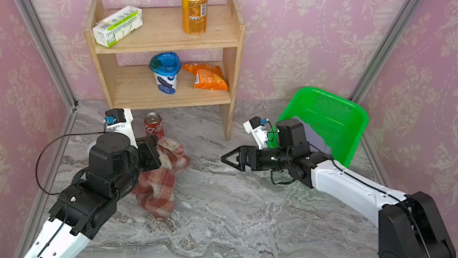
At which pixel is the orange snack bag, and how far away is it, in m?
(209, 76), 0.923 m
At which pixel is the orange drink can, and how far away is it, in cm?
(195, 2), 70.9 cm
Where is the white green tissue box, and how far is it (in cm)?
(109, 31), 73.1 cm
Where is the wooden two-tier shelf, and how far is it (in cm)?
(127, 88), 97.3 cm
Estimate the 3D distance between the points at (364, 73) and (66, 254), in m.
1.17
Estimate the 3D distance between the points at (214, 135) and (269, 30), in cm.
42.4
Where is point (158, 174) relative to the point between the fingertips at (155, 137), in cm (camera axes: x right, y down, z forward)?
0.3, 9.4, 3.7
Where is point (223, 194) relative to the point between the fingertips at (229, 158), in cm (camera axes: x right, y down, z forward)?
-0.7, 12.9, 11.3
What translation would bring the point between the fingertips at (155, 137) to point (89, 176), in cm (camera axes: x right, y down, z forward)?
-8.6, 6.2, -19.9
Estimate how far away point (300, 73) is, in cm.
116.0
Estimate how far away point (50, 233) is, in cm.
45.1
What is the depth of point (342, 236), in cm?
87.7
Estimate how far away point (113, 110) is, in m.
0.59
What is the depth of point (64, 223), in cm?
45.7
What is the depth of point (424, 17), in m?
0.89
